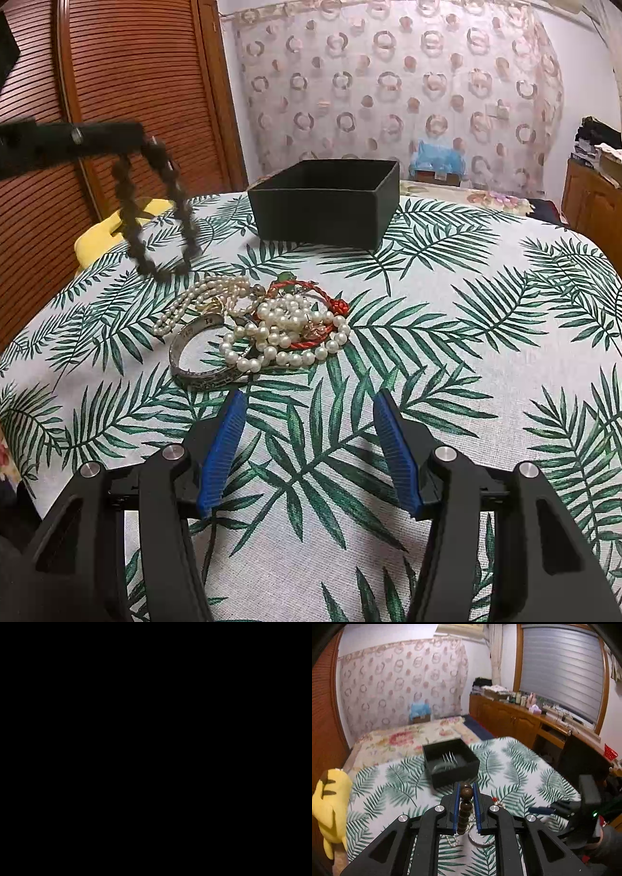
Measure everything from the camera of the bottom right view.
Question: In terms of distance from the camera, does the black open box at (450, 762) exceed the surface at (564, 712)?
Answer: No.

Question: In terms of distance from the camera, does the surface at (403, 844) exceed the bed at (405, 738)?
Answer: No.

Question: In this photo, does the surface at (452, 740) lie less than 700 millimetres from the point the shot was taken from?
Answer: Yes.

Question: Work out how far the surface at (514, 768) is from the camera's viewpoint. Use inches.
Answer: 14.4 inches.

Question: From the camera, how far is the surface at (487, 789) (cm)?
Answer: 29.7 centimetres.

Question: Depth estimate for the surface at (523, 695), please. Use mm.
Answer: 1603 millimetres.

